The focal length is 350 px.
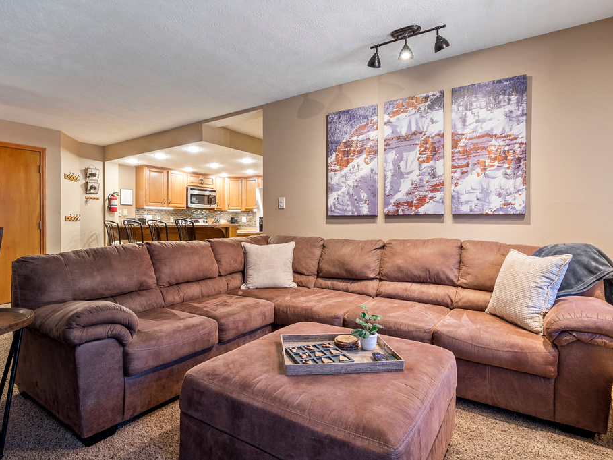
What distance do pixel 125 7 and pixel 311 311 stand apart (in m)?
2.38

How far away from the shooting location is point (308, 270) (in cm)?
324

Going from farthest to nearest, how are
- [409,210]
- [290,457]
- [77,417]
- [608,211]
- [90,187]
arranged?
[90,187]
[409,210]
[608,211]
[77,417]
[290,457]

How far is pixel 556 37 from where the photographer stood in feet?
8.45

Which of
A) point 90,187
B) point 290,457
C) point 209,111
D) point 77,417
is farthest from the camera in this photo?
point 90,187

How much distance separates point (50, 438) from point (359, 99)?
11.1 ft

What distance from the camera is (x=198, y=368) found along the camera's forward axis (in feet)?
4.80

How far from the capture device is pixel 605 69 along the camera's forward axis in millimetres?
2420

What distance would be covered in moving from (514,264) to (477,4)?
1.68 metres

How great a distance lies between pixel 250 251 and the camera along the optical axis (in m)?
3.25

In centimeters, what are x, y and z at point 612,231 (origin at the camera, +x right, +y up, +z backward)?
(208, -1, -240)

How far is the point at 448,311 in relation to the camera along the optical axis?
7.94ft

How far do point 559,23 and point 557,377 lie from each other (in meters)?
2.36

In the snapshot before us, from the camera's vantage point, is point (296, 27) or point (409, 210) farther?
point (409, 210)

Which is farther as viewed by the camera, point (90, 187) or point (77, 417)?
point (90, 187)

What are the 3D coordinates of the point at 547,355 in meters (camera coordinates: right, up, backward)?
(1.20, -0.63, -1.75)

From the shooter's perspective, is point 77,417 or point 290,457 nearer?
point 290,457

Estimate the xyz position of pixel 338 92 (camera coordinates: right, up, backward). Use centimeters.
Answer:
(33, 141, -356)

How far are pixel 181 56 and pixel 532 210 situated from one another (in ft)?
10.1

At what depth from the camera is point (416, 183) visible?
10.2 ft

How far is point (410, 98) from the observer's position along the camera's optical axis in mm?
3139

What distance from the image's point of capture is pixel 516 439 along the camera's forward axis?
1730 millimetres

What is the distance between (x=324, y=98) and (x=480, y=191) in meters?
1.82
